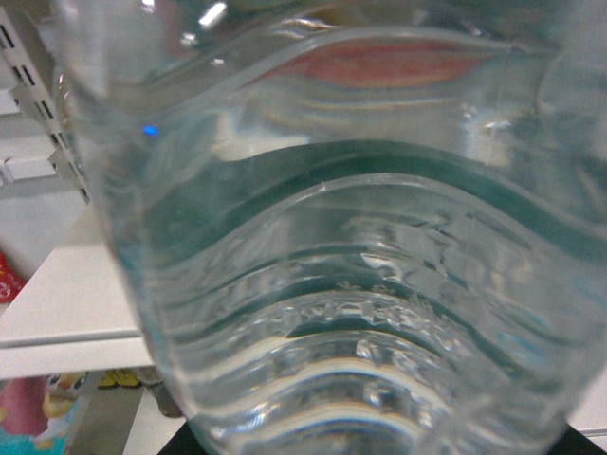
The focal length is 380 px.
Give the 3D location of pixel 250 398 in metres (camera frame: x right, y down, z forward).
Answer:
(-0.011, 0.030, 0.069)

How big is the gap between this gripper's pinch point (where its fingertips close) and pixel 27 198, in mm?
726

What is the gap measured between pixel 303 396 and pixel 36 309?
387mm

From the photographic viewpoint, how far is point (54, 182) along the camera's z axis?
620 mm

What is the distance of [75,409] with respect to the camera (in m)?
0.511

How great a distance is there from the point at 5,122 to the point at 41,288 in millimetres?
325

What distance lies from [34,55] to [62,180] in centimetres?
19.0

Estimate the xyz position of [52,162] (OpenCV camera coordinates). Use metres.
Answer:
(-0.396, -0.113, 0.574)

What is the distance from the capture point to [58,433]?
1.591 feet

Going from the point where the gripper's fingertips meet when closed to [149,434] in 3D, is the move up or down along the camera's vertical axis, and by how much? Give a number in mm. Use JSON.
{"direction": "down", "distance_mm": 272}

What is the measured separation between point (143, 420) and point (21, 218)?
409mm

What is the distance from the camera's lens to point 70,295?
380 millimetres

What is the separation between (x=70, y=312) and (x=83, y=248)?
4.18 inches

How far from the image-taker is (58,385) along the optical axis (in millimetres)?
530

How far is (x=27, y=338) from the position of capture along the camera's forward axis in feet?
1.116

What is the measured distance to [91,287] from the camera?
38.7 cm

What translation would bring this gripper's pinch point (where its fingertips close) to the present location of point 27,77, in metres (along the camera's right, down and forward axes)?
(-0.410, -0.248, 0.429)

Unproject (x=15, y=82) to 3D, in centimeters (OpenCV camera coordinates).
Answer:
(-41.5, -21.6, 52.7)

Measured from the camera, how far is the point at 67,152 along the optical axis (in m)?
0.599

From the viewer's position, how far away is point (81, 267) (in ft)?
1.359

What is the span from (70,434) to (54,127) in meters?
0.442
